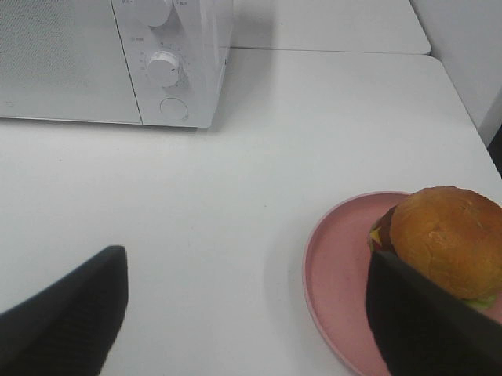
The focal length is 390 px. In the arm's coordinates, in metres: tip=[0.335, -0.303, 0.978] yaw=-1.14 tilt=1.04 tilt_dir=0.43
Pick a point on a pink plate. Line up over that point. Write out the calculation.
Pink plate: at (337, 274)
Going straight down, the gripper lands: below the image
Error right in the image ≈ 0.092 m
Error up in the image ≈ 0.111 m
Image right, in the arm's axes = (cos(yaw), sin(yaw)) = (cos(-1.14), sin(-1.14)) = (0.418, -0.909)
Image up, in the arm's axes = (-sin(yaw), cos(yaw)) = (0.909, 0.418)
Move = error right × image right + error up × image up = 0.092 × (0.418, -0.909) + 0.111 × (0.909, 0.418) = (0.139, -0.037) m
New position = tip + move = (0.335, -0.303) + (0.139, -0.037) = (0.474, -0.340) m
Length of the move = √(0.139² + (-0.037)²) = 0.144 m
Lined up already (within 0.02 m)? 0.144 ≥ 0.02, so no
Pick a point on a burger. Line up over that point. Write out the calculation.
Burger: at (443, 239)
Going straight down, the gripper lands: below the image
Error right in the image ≈ 0.151 m
Error up in the image ≈ 0.097 m
Image right, in the arm's axes = (cos(yaw), sin(yaw)) = (cos(-1.14), sin(-1.14)) = (0.418, -0.909)
Image up, in the arm's axes = (-sin(yaw), cos(yaw)) = (0.909, 0.418)
Move = error right × image right + error up × image up = 0.151 × (0.418, -0.909) + 0.097 × (0.909, 0.418) = (0.151, -0.097) m
New position = tip + move = (0.335, -0.303) + (0.151, -0.097) = (0.486, -0.400) m
Length of the move = √(0.151² + (-0.097)²) = 0.179 m
Lined up already (within 0.02 m)? 0.179 ≥ 0.02, so no
